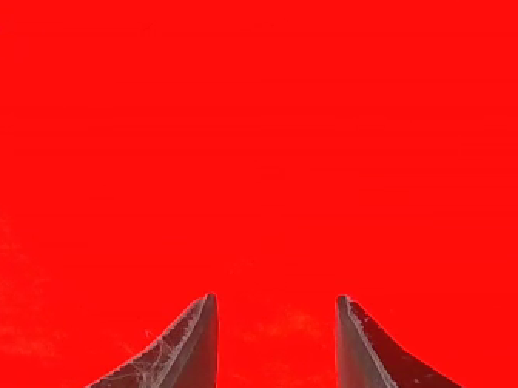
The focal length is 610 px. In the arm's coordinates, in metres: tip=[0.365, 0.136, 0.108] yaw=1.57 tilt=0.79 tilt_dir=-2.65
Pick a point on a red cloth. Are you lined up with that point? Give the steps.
Red cloth: at (455, 94)
Where the gripper would land if lowered straight down: (382, 241)
Gap right in the picture ~ 0.026 m
Gap up in the picture ~ 0.055 m
Picture right, in the arm's axes = (cos(yaw), sin(yaw)) = (cos(1.57), sin(1.57)) = (0.001, 1.000)
Picture up, in the arm's axes = (-sin(yaw), cos(yaw)) = (-1.000, 0.001)
Move = gap right * picture right + gap up * picture up = 0.026 * (0.001, 1.000) + 0.055 * (-1.000, 0.001) = (-0.055, 0.026) m
Target = tip + move = (0.365, 0.136) + (-0.055, 0.026) = (0.310, 0.162) m
Length of the move = sqrt((-0.055)**2 + 0.026**2) = 0.061 m
Lined up (within 0.02 m)? 0.061 >= 0.02, so no
